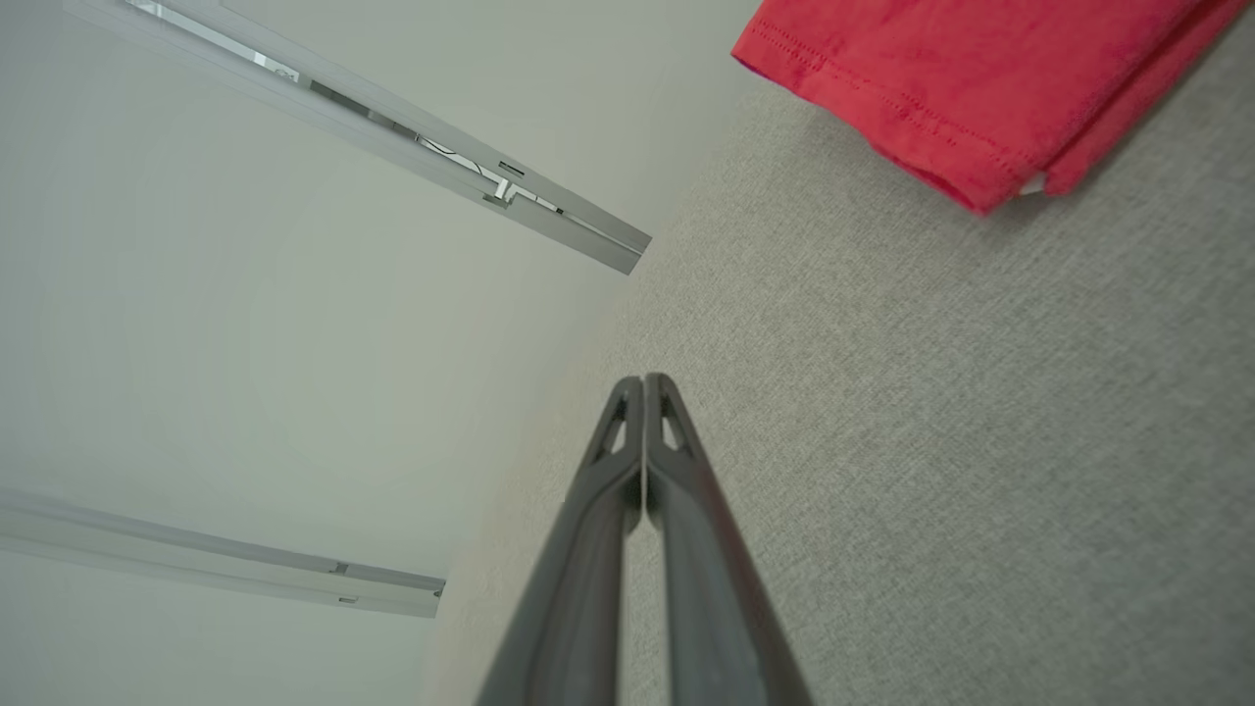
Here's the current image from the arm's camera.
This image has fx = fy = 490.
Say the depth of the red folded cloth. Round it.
about 0.15 m

